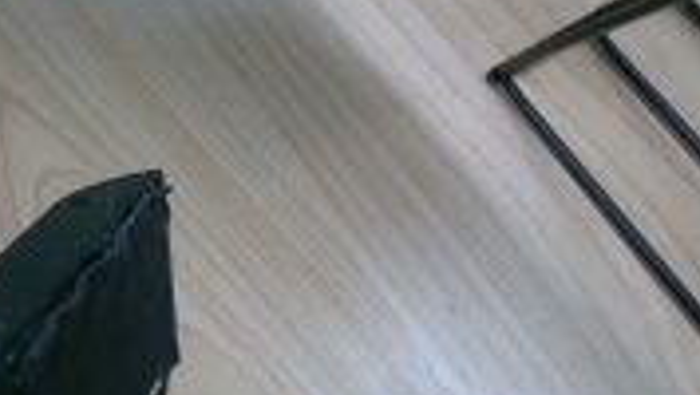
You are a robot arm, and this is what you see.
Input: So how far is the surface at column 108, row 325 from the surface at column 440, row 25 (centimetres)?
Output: Estimated: 18.1 cm.
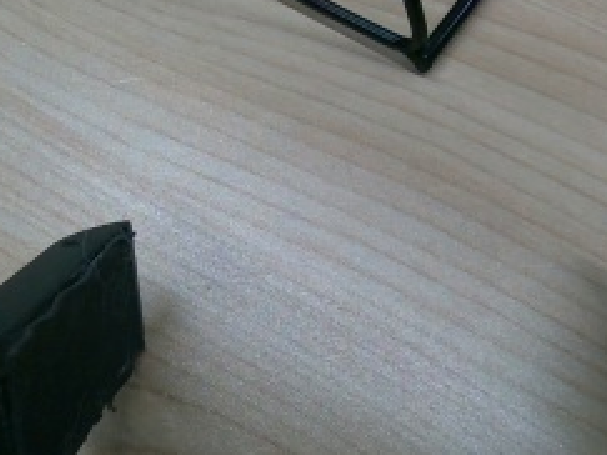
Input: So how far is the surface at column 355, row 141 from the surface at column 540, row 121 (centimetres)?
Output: Estimated: 4.0 cm.
